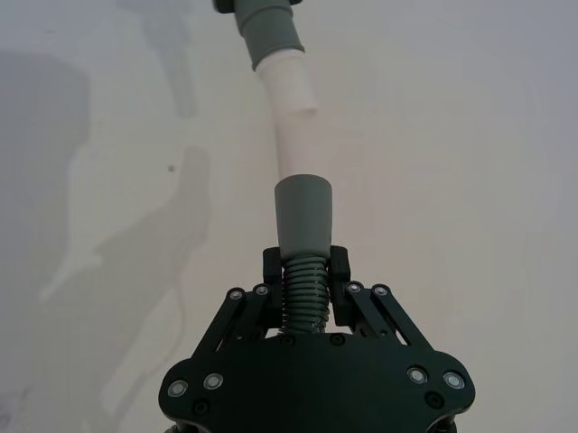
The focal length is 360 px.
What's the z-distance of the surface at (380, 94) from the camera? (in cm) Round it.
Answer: 38cm
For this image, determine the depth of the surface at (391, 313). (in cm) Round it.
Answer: 14cm
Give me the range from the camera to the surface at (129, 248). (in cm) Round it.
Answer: 24cm
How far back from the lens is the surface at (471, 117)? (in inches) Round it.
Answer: 14in
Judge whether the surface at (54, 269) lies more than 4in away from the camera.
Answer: yes
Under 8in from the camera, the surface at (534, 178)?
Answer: no
